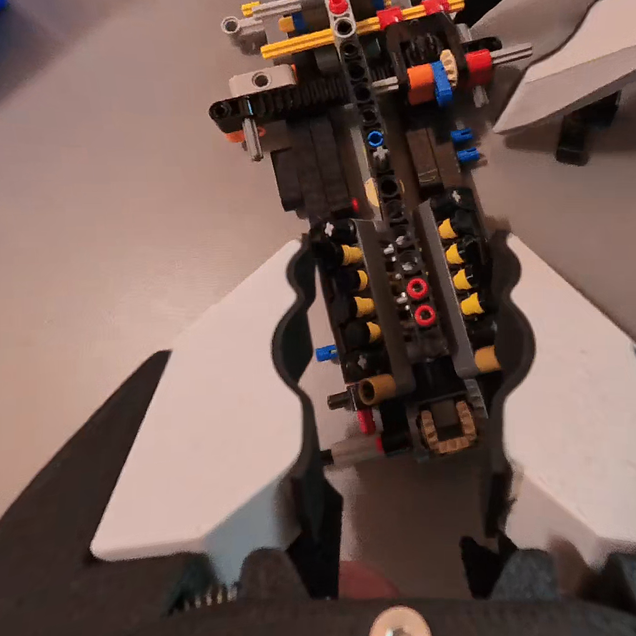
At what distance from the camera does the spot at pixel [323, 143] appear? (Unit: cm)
17.2 cm
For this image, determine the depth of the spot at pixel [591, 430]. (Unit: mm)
71 mm
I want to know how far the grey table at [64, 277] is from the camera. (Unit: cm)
20.7 cm
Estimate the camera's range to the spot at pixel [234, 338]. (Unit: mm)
99 mm
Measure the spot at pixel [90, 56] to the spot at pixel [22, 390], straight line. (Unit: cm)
13.4 cm
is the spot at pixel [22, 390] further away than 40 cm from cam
nope
